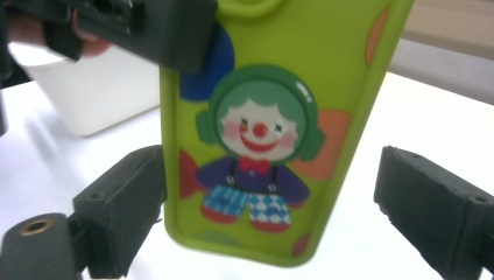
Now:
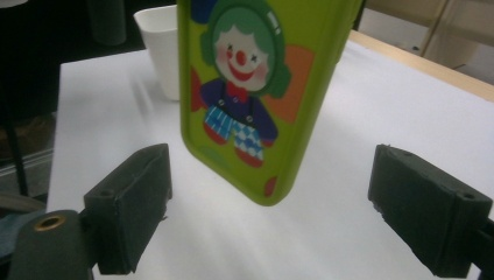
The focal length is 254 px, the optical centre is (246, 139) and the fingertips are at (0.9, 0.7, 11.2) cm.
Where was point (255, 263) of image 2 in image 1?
out of view
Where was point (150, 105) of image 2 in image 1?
[55, 146]
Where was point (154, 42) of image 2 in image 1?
[42, 75]
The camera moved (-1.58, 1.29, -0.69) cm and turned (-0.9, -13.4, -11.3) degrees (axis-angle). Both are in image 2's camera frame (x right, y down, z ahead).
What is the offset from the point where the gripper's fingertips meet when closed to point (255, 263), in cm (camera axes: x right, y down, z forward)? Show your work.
Match in image 1: out of view, so can't triangulate
Depth by eye: about 18.2 cm
Right of the camera = (x - centre x) * depth / focal length = (255 - 246) * 18.2 / 254 = 0.6 cm
Down from the camera = (y - centre y) * depth / focal length = (263 - 139) * 18.2 / 254 = 8.9 cm
Offset = (right, down, depth) - fingertips = (0.6, 8.9, 18.2) - (0.9, 0.7, 11.2) = (-0.3, 8.2, 7.0) cm
Would the fingertips close on that exact spot? no
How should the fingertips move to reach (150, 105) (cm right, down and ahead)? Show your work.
Match in image 1: (55, 146)
Lens distortion: small, but the point shifts too little to triangulate reliably
Depth by eye: about 33.4 cm
Right of the camera = (x - centre x) * depth / focal length = (150 - 246) * 33.4 / 254 = -12.6 cm
Down from the camera = (y - centre y) * depth / focal length = (105 - 139) * 33.4 / 254 = -4.5 cm
Offset = (right, down, depth) - fingertips = (-12.6, -4.5, 33.4) - (0.9, 0.7, 11.2) = (-13.5, -5.2, 22.2) cm
Would the fingertips close on that exact spot? no
